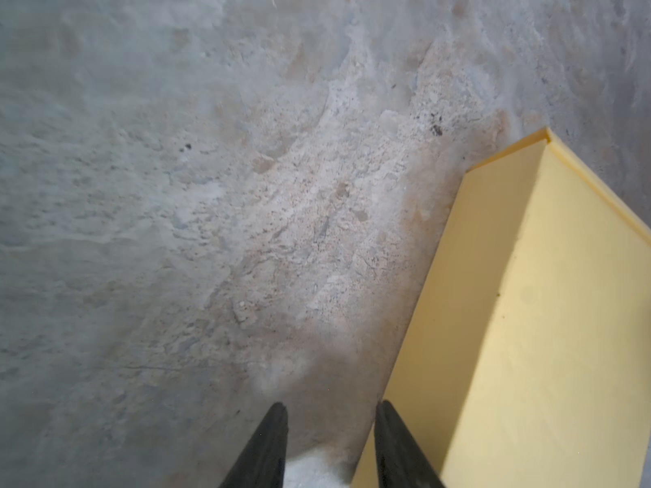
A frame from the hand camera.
How far does the TCP still need to travel forward to reach the level of the yellow box at (x=546, y=317)? -> Roughly 20 millimeters ahead of the tips.
Would you say the yellow box at (x=546, y=317) is left or right of the gripper? -> Right, judging by the image.
Would you say the end effector should go up or down, in its camera view, to point directly at the yellow box at (x=546, y=317)? -> It's up.
